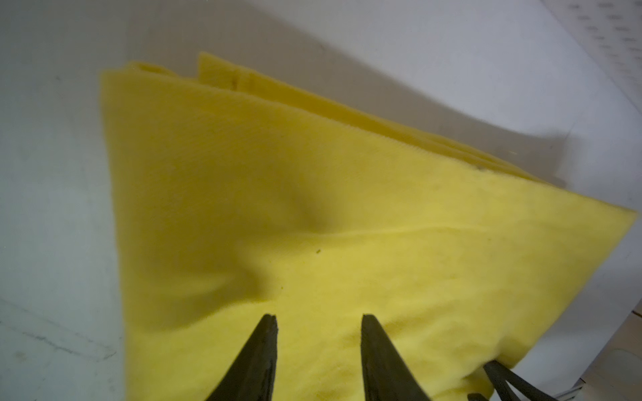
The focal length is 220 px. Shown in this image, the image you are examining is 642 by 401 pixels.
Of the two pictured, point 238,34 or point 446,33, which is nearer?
point 238,34

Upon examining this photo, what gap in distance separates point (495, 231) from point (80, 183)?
0.239 metres

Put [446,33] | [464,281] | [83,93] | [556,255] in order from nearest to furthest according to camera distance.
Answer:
[83,93]
[446,33]
[464,281]
[556,255]

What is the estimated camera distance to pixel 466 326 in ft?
0.639

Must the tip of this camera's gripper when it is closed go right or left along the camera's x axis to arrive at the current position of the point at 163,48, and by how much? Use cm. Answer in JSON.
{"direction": "left", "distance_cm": 6.3}

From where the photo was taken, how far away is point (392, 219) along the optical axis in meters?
0.124

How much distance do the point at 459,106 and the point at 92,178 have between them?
19.7 centimetres

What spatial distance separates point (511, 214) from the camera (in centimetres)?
15.9

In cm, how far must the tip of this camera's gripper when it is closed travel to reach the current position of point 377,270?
5.1

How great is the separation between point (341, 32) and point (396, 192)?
0.259 feet

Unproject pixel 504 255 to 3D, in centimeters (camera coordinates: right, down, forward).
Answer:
(14.4, 4.1, 17.5)

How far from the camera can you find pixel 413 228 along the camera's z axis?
5.19 inches

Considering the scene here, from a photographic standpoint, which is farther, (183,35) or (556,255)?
(556,255)

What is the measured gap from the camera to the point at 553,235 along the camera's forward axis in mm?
182

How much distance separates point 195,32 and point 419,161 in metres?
0.115

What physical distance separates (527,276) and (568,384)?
49.0cm

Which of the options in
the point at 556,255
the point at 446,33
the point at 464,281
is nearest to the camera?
the point at 446,33

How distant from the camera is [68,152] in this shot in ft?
0.304

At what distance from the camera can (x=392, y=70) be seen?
0.121 m

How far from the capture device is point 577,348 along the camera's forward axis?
38.4 centimetres

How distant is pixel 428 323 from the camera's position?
0.172m

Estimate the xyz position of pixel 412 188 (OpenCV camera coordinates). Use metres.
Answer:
(0.050, -0.005, 0.121)

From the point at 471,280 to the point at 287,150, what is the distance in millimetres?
169

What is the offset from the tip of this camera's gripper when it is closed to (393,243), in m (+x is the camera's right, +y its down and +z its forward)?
(0.042, -0.027, 0.035)

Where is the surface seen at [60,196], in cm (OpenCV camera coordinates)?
(-11.2, -0.1, 9.7)

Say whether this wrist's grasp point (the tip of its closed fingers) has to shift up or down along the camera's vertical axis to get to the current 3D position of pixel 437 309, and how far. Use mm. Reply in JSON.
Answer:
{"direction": "down", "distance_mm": 28}
